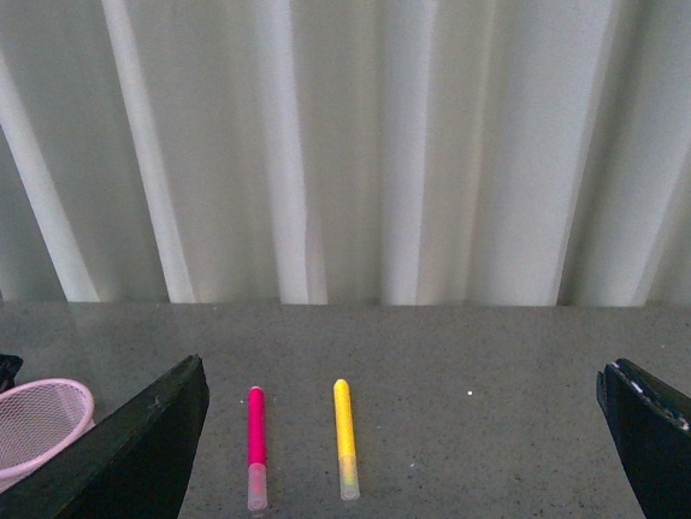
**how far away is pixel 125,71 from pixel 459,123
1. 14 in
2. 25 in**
1

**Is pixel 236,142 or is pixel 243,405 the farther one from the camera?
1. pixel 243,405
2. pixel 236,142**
2

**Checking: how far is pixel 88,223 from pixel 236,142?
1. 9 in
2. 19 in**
1

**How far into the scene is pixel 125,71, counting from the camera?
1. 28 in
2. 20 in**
2

